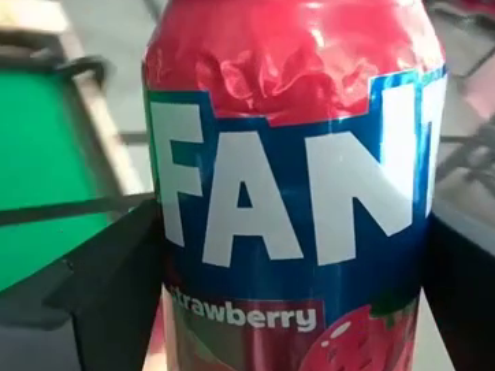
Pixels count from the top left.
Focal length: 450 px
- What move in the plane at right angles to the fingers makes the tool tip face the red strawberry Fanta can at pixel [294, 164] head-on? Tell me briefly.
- The offset is 0.2 inches left and 1.0 inches up.
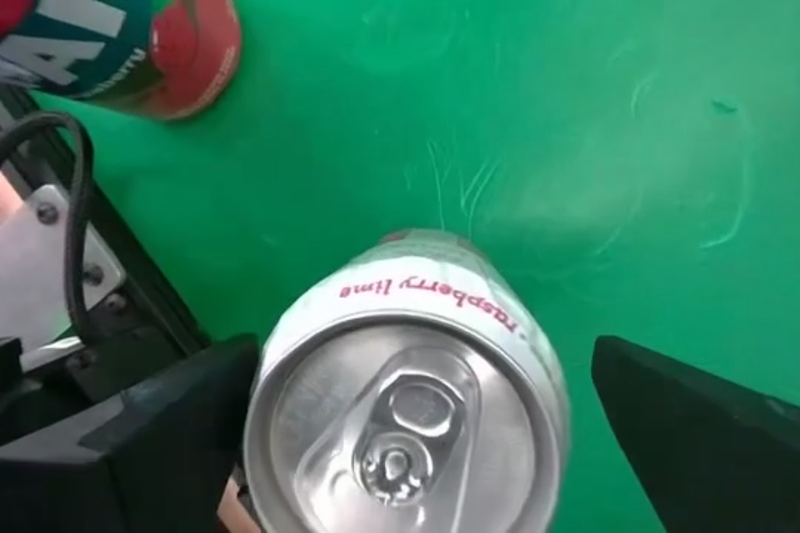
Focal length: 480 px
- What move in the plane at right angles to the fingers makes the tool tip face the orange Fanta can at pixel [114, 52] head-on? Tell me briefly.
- The offset is 3.3 inches left and 2.6 inches up.
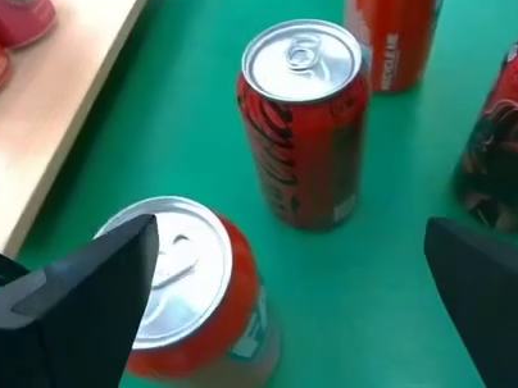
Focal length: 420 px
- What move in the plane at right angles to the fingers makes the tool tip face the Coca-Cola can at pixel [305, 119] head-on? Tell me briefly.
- The offset is 0.5 inches right and 0.4 inches up.
